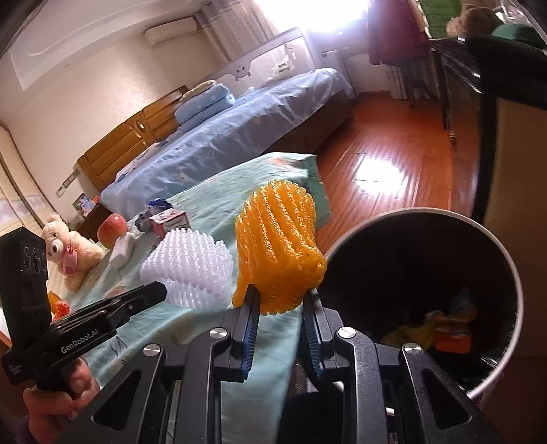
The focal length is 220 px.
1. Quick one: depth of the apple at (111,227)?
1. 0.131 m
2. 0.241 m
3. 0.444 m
3
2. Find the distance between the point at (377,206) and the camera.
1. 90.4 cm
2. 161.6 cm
1
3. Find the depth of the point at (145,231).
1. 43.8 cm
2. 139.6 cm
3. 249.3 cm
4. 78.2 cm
1
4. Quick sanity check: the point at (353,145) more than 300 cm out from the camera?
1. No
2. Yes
1
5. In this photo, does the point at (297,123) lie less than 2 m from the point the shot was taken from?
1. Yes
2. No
1
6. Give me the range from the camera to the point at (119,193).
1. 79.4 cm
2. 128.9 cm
1
